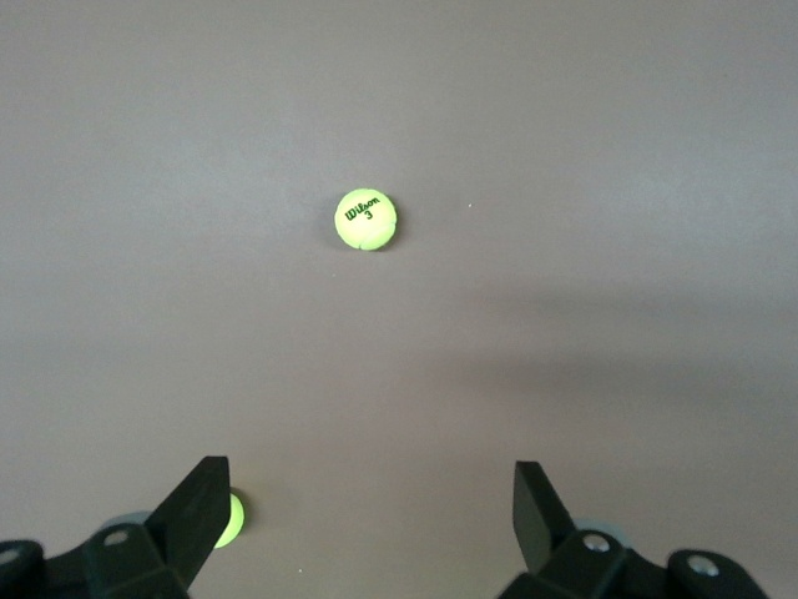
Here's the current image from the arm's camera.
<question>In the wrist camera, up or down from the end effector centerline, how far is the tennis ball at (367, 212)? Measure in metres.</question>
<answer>Approximately 0.129 m up.</answer>
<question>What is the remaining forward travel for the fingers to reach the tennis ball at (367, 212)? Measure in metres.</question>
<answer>It's 0.370 m.</answer>
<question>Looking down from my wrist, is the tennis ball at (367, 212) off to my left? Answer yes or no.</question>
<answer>Yes.</answer>
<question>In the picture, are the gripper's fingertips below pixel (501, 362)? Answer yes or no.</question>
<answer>Yes.</answer>
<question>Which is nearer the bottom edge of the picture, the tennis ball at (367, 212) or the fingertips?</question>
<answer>The fingertips are nearer the bottom of the picture than the tennis ball at (367, 212).</answer>
